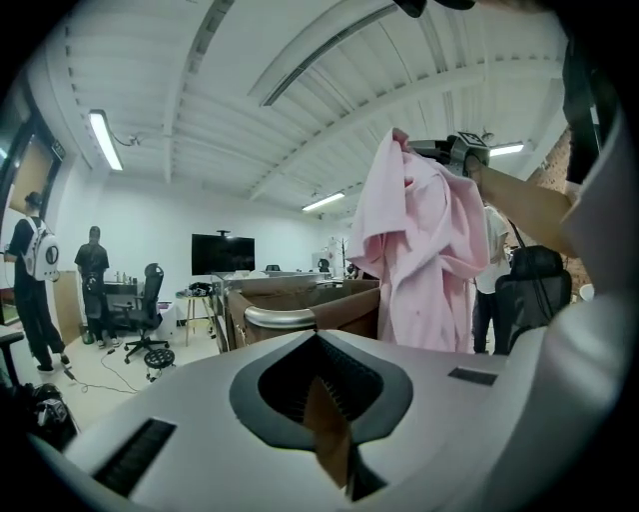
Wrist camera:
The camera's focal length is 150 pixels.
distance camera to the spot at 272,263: 3.79 m
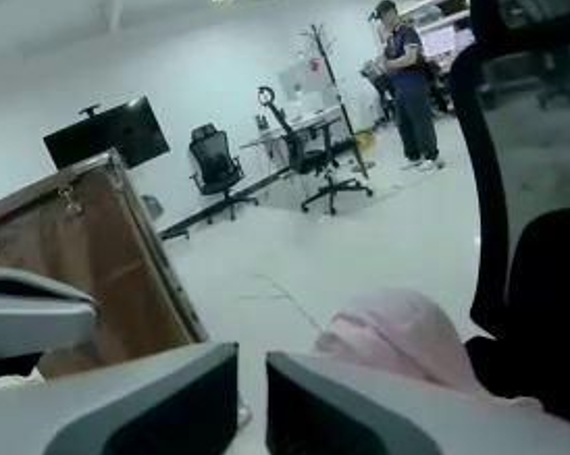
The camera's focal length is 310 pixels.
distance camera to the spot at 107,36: 3.08 m
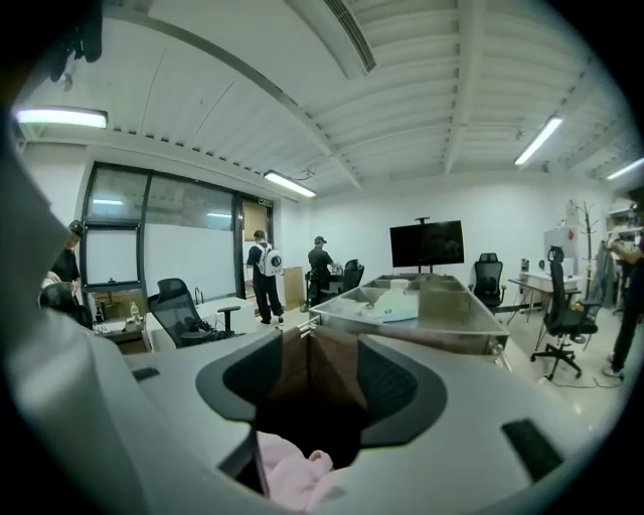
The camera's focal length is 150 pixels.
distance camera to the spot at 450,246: 2.02 m
